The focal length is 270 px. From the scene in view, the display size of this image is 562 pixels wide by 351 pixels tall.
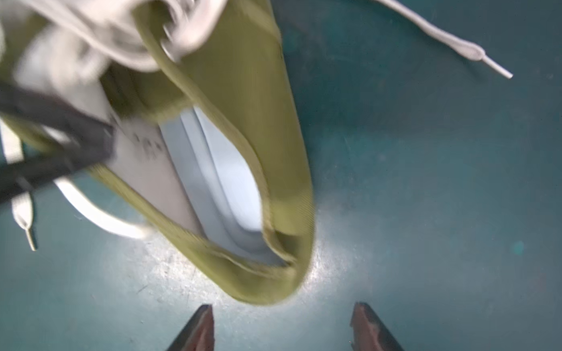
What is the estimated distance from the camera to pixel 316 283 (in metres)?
0.21

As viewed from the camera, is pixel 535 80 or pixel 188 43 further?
pixel 535 80

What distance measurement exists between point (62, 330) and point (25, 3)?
0.790ft

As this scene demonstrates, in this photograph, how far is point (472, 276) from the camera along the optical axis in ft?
0.69

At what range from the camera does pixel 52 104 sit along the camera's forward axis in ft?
0.30

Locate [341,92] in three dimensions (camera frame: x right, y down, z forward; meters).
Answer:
(0.041, -0.054, 0.187)

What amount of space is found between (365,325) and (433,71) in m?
0.16

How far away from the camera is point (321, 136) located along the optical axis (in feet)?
0.63

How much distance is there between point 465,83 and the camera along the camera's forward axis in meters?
0.18

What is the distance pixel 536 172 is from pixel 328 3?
0.596 ft

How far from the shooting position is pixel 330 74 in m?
0.18

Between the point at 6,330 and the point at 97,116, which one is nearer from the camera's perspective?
the point at 97,116

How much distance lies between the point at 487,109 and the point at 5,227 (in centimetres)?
36.7

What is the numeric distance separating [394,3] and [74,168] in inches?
7.81

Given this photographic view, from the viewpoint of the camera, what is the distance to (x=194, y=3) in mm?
109

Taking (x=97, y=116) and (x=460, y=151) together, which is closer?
(x=97, y=116)

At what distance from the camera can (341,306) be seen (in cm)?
21.4

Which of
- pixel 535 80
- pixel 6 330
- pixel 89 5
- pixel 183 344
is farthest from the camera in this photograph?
pixel 6 330

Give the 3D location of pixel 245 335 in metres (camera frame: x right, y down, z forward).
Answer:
(-0.029, 0.121, 0.220)

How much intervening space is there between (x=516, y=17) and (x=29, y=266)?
39.4cm

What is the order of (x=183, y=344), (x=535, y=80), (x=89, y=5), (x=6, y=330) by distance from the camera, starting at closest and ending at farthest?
1. (x=183, y=344)
2. (x=89, y=5)
3. (x=535, y=80)
4. (x=6, y=330)

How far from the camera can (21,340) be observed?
22.4 centimetres

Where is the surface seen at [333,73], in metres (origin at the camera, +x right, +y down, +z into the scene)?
(0.036, -0.065, 0.185)
